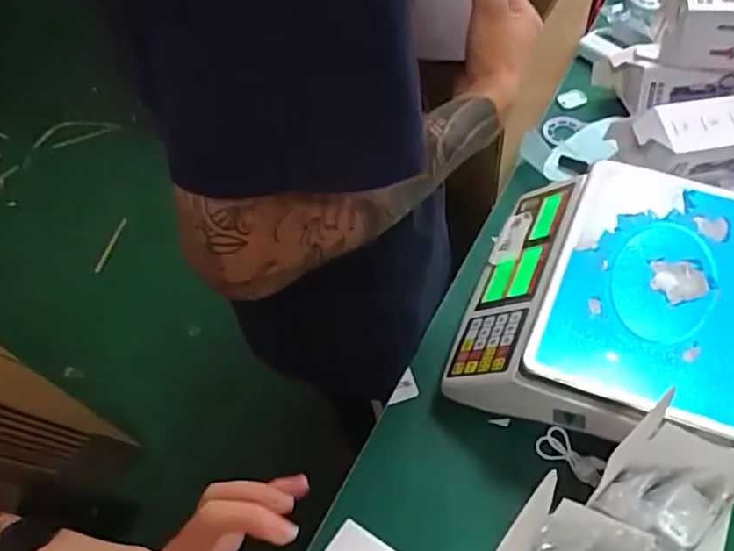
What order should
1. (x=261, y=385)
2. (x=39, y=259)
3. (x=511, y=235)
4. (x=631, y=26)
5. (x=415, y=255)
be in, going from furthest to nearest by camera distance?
1. (x=39, y=259)
2. (x=261, y=385)
3. (x=631, y=26)
4. (x=511, y=235)
5. (x=415, y=255)

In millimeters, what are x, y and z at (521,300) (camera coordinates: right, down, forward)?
(152, 25, 613)

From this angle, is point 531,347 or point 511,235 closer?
point 531,347

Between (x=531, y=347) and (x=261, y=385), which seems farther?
(x=261, y=385)

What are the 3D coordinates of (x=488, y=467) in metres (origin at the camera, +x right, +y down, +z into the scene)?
(0.119, 0.187, 0.596)

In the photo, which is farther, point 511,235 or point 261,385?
point 261,385

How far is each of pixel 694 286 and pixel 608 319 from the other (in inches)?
3.57

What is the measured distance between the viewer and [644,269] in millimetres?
578

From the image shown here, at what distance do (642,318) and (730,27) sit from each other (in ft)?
1.398

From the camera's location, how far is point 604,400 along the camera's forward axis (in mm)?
507

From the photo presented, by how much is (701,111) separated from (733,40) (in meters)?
0.096

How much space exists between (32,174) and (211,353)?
3.002 feet

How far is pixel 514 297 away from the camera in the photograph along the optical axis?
62.4 centimetres

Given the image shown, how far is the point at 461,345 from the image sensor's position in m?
0.634

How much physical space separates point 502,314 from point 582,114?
1.401 feet

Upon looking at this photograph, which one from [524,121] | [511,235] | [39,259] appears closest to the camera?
[511,235]

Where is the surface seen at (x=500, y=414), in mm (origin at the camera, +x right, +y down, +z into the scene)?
(132, 137, 603)

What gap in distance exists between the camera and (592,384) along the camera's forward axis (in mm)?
510

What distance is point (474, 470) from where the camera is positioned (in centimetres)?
59.9

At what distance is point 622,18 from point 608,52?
0.093 metres

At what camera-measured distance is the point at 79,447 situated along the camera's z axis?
3.829 feet

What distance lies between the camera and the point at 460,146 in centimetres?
44.6

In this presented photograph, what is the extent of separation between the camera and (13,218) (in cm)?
180.7
